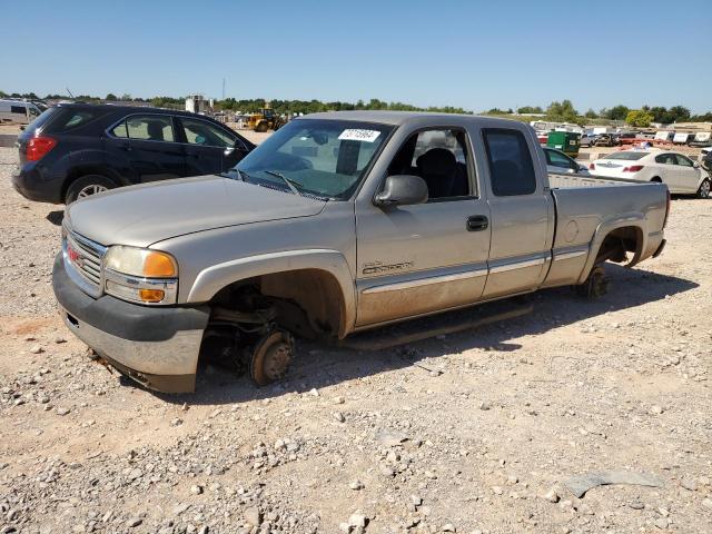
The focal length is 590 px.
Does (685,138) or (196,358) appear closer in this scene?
(196,358)

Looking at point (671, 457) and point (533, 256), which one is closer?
point (671, 457)

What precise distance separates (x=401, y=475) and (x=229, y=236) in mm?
1620

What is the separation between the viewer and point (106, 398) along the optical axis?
145 inches

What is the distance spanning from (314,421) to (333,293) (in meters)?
0.86

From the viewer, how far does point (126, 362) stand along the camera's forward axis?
3336 millimetres

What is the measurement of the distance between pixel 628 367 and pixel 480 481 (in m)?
2.25

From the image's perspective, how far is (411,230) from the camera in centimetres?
417

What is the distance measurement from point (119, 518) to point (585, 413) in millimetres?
2882

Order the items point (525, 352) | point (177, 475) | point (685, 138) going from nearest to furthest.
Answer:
point (177, 475), point (525, 352), point (685, 138)

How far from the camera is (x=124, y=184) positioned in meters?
8.51

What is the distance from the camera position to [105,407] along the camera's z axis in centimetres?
358

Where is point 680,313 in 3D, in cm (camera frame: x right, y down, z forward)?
(340, 48, 622)

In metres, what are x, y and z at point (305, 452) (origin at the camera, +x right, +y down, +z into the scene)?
(-0.28, 1.02, 3.26)

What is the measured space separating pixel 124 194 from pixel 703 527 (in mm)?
3886

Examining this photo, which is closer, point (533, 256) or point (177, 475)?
point (177, 475)

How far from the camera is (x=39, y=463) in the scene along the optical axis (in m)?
3.02

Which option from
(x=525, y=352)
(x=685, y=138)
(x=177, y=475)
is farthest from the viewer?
(x=685, y=138)

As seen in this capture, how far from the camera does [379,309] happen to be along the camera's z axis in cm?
418

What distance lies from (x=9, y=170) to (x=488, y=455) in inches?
602

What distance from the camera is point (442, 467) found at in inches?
126

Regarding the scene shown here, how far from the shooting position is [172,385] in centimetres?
344

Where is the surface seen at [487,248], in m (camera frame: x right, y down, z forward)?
(1.05, -0.15, 4.71)
